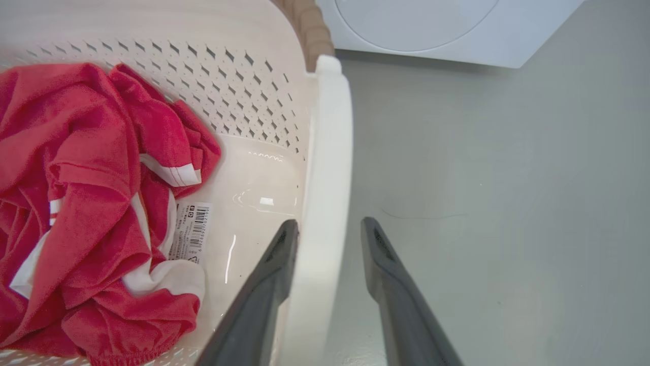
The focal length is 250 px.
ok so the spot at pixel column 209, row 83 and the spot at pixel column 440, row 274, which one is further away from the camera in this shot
spot at pixel column 440, row 274
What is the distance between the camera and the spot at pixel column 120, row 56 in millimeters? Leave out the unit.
166
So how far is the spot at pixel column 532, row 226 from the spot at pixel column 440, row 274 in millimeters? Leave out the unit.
93
